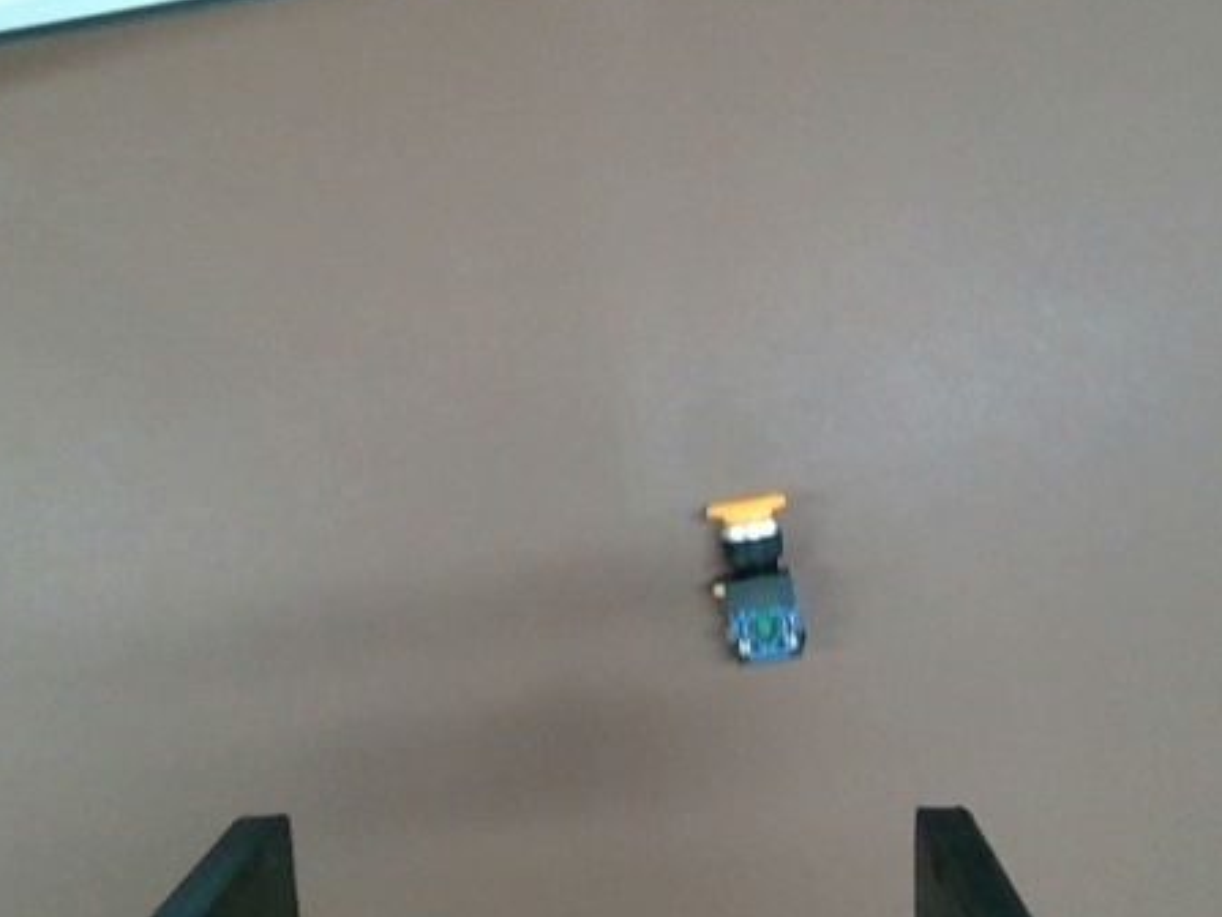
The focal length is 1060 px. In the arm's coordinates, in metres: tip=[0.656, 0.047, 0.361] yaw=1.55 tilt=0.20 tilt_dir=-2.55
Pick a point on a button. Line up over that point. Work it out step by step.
Button: pixel (751, 577)
Spot straight below the gripper: (728, 604)
Offset right in the picture ≈ 0.011 m
Offset up in the picture ≈ 0.012 m
Picture right, in the arm's axes = (cos(yaw), sin(yaw)) = (cos(1.55), sin(1.55)) = (0.021, 1.000)
Picture up, in the arm's axes = (-sin(yaw), cos(yaw)) = (-1.000, 0.021)
Move = offset right × picture right + offset up × picture up = 0.011 × (0.021, 1.000) + 0.012 × (-1.000, 0.021) = (-0.012, 0.011) m
Target = tip + move = (0.656, 0.047) + (-0.012, 0.011) = (0.644, 0.058) m
Length of the move = √((-0.012)² + 0.011²) = 0.016 m
Lined up before the move (within 0.02 m)? 0.016 < 0.02, so yes
